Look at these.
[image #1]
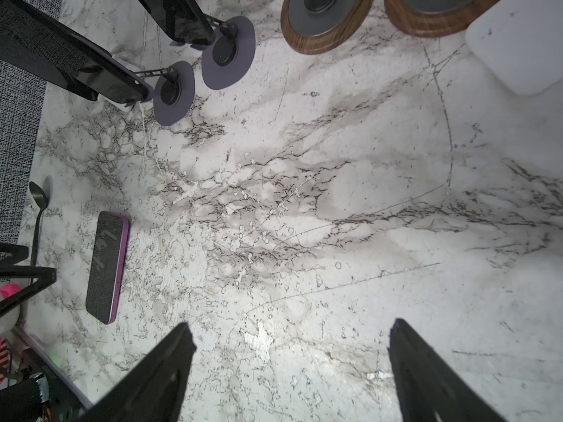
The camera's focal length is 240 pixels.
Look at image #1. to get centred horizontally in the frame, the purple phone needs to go right.
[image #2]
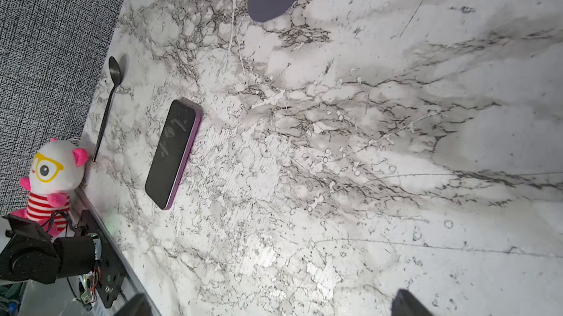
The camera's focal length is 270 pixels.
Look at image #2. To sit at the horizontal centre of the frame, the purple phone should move right.
